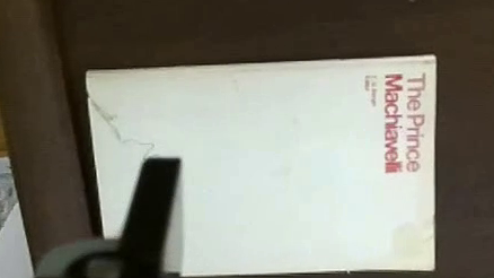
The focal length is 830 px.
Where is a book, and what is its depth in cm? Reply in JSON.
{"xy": [272, 171], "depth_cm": 46.7}
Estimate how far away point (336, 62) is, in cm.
44.6
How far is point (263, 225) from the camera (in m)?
0.48
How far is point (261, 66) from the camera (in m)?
0.45
